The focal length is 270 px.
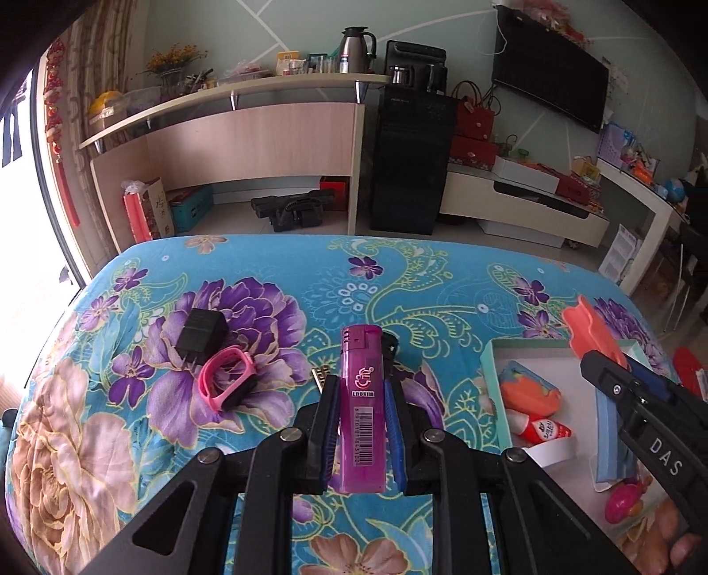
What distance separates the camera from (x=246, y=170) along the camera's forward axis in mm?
1210

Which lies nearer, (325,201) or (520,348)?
(520,348)

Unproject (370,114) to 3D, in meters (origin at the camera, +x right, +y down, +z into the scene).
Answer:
(0.056, -0.988, 1.097)

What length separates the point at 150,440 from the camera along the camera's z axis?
16.6 cm

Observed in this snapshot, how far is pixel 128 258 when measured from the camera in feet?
1.140

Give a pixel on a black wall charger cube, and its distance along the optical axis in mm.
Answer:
(201, 328), 233 mm

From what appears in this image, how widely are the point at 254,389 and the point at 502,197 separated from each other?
1427mm

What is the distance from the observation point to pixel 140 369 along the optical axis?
8.39 inches

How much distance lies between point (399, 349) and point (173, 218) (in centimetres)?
147.8

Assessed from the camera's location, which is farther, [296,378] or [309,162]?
[309,162]

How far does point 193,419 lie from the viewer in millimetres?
192

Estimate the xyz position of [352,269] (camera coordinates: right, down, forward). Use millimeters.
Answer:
(-8, -54, 343)

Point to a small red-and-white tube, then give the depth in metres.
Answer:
(542, 429), 0.180 metres

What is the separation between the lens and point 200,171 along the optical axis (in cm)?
116.9

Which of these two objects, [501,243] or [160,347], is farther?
[501,243]

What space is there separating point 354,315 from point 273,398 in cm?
12.2

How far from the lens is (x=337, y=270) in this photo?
13.38 inches

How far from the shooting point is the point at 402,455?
7.1 cm

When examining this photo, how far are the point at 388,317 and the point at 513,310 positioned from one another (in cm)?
17.0

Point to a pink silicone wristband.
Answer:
(226, 382)

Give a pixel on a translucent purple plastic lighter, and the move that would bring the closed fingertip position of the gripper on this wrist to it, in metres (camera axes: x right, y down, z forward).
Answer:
(360, 409), offset (0.001, 0.007, -0.020)

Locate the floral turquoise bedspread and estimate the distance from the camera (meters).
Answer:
(310, 283), 0.321 meters

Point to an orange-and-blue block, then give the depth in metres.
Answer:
(529, 389), 0.210 metres
